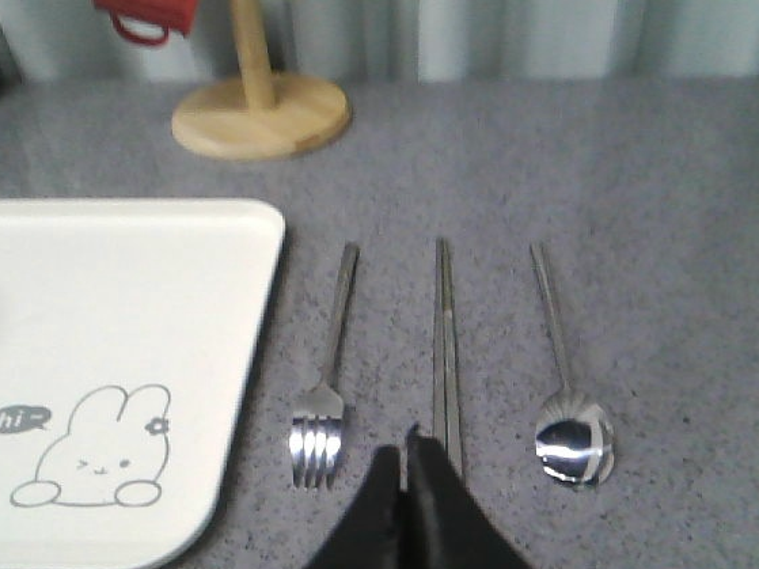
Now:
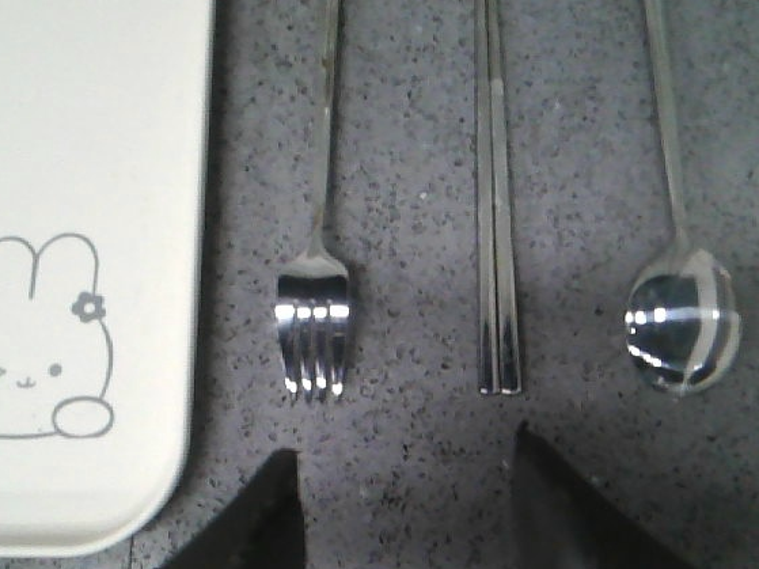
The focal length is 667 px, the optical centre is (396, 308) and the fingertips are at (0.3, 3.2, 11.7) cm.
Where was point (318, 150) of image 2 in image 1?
[330, 344]
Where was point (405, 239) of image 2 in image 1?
[384, 393]
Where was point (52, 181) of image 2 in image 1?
[148, 355]
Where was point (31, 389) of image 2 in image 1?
[104, 475]
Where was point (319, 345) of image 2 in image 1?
[319, 445]
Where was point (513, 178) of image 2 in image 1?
[459, 361]
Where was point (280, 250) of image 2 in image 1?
[297, 398]
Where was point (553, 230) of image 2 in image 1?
[485, 390]
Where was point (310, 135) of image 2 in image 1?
[326, 337]
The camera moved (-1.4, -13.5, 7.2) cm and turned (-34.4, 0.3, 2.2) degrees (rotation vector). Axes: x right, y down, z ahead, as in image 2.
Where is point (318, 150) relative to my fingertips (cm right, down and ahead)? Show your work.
In image 1: (330, 344)
Lens distortion: small
With the camera's turn undone = (330, 344) rotated by (34.4, -0.3, -2.2) degrees = (308, -94)
Shift in y = -94 - 150 = -244 px
Pixels from centre = -94 - 308 = -402 px
Depth = (focal length * move down - pixels from centre * move ahead) / shift = (667 * (-13.5) - (-402) * 7.2) / (-244) = (-9004.5 - (-2894.4)) / (-244) = -6110.1 / (-244) = 25.0 cm
Right of the camera = (x - centre x) * depth / focal length = (318 - 396) * 25.0 / 667 = -2.9 cm
Down from the camera = (y - centre y) * depth / focal length = (150 - 308) * 25.0 / 667 = -5.9 cm
Offset = (right, down, depth) - fingertips = (-2.9, -5.9, 25.0) - (0.3, 3.2, 11.7) = (-3.2, -9.1, 13.3) cm
Would the fingertips close on that exact spot? no
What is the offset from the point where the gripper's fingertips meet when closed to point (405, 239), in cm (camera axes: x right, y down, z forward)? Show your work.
In image 1: (384, 393)
Lens distortion: small
With the camera's turn undone = (384, 393) rotated by (34.4, -0.3, -2.2) degrees = (374, -33)
Shift in y = -33 - 239 = -272 px
Pixels from centre = -33 - 308 = -341 px
Depth = (focal length * move down - pixels from centre * move ahead) / shift = (667 * (-13.5) - (-341) * 7.2) / (-272) = (-9004.5 - (-2455.2)) / (-272) = -6549.3 / (-272) = 24.1 cm
Right of the camera = (x - centre x) * depth / focal length = (405 - 396) * 24.1 / 667 = 0.3 cm
Down from the camera = (y - centre y) * depth / focal length = (239 - 308) * 24.1 / 667 = -2.5 cm
Offset = (right, down, depth) - fingertips = (0.3, -2.5, 24.1) - (0.3, 3.2, 11.7) = (0.0, -5.7, 12.4) cm
Would the fingertips close on that exact spot? no
